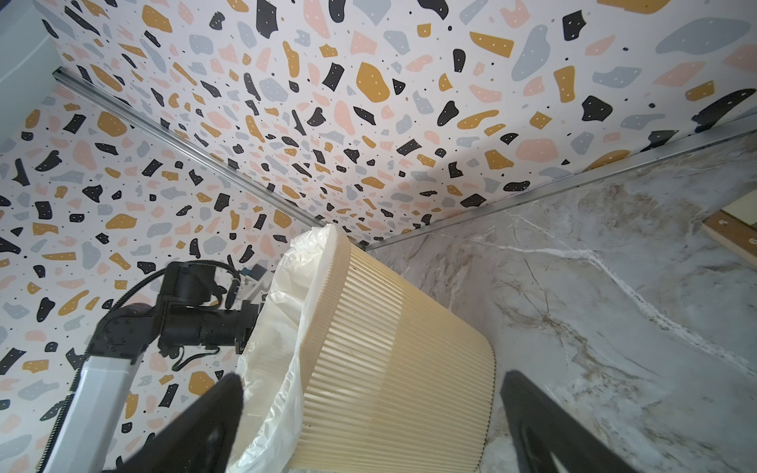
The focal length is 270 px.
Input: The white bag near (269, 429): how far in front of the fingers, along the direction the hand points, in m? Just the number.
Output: 0.064
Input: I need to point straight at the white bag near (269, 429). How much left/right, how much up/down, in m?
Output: left by 0.086, down by 0.141
